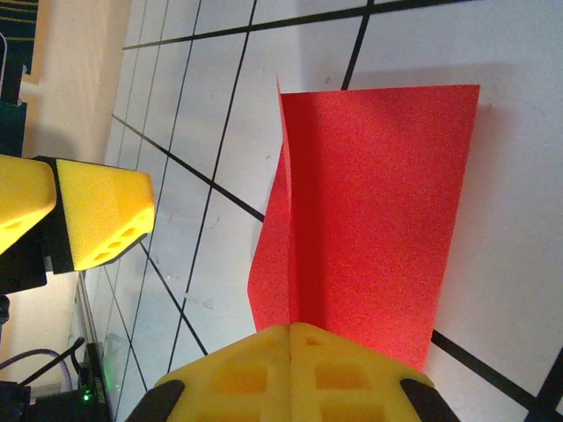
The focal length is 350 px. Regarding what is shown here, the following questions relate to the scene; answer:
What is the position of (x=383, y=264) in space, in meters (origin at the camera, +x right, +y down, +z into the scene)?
(0.035, 0.017, 0.118)

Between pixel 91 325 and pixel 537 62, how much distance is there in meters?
0.607

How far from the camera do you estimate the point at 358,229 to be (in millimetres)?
126

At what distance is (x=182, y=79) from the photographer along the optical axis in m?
0.300

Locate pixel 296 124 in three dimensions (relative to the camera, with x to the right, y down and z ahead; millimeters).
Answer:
(6, -37, 143)

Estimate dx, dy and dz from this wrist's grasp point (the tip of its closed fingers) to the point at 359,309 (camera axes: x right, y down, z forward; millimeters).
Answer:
(26, -1, 31)

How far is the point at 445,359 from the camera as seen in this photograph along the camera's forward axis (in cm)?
10.1

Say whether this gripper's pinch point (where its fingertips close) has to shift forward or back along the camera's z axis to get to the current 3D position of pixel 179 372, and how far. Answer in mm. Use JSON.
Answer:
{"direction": "back", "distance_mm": 26}

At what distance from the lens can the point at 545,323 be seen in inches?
3.26

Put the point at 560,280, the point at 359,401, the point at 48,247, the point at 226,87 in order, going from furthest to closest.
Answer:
the point at 226,87 → the point at 48,247 → the point at 560,280 → the point at 359,401

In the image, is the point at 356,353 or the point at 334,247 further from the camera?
the point at 334,247

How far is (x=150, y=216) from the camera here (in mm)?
166

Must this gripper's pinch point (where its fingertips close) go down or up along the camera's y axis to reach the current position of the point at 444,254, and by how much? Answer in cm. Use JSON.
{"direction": "up", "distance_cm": 2.3}

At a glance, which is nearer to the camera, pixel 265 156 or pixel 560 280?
pixel 560 280

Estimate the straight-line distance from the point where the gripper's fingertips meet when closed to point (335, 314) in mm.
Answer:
43

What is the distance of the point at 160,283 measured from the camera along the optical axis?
0.987 ft

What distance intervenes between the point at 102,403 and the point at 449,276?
0.460 metres

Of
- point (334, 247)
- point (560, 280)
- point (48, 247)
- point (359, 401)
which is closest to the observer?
point (359, 401)

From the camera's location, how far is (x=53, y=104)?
0.551 meters

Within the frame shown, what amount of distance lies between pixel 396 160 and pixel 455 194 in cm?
2.2

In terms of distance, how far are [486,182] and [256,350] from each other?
7.6 cm

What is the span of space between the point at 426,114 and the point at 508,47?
2.6cm

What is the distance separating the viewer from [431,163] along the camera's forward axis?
0.106 metres

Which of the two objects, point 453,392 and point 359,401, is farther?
point 453,392

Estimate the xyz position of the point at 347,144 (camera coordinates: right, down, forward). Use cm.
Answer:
(2.4, -2.6, 12.8)

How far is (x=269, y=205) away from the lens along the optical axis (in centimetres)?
17.7

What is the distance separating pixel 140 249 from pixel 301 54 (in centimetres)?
27.0
